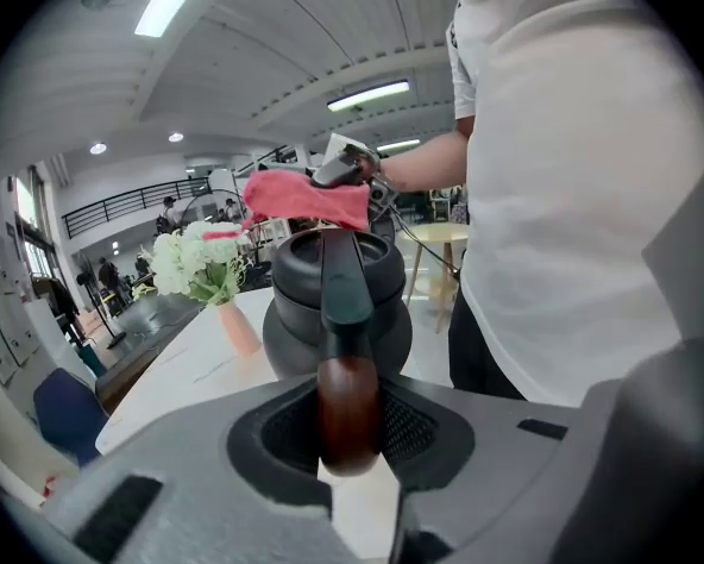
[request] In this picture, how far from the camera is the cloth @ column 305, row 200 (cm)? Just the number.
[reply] 16.8
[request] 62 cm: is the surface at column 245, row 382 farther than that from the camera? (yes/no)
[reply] No
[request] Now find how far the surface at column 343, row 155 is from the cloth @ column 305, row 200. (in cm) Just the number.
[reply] 12.1
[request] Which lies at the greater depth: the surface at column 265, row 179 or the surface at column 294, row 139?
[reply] surface at column 294, row 139
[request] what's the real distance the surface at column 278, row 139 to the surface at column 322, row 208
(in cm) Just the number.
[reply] 421.3
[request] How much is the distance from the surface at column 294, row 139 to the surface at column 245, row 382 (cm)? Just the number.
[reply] 462.6
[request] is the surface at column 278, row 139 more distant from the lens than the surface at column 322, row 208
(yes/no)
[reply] Yes
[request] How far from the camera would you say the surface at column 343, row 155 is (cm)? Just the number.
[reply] 22.6
